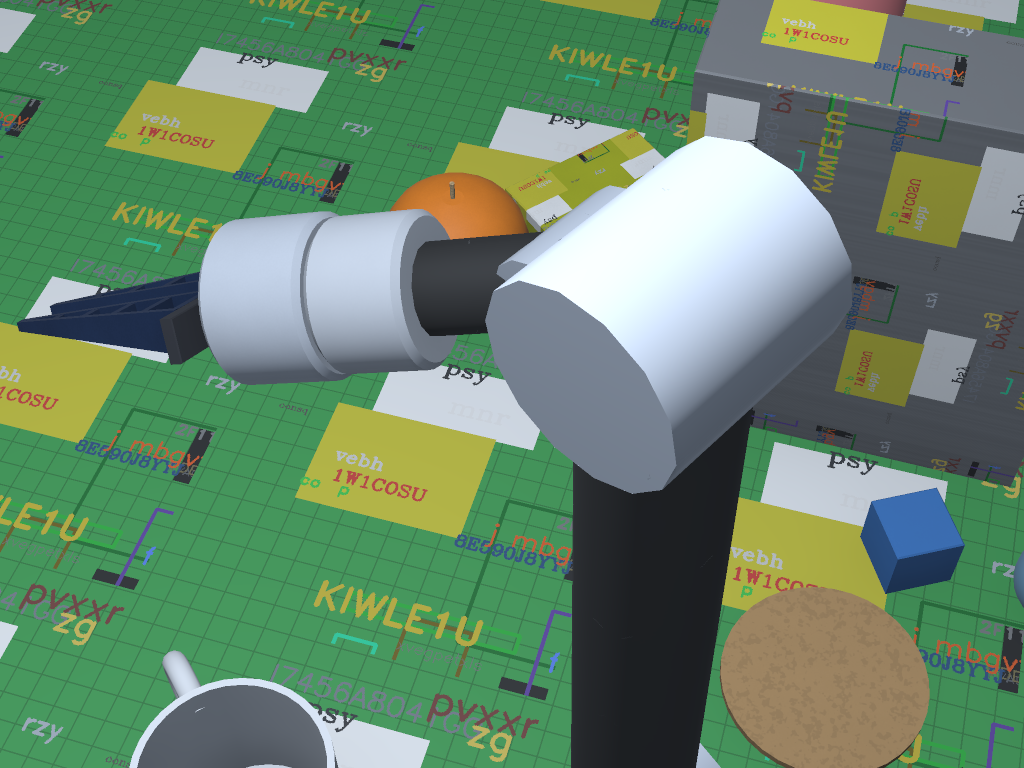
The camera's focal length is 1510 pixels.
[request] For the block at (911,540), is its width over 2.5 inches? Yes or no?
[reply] no
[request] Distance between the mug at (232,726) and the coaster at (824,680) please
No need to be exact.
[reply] roughly 10 inches
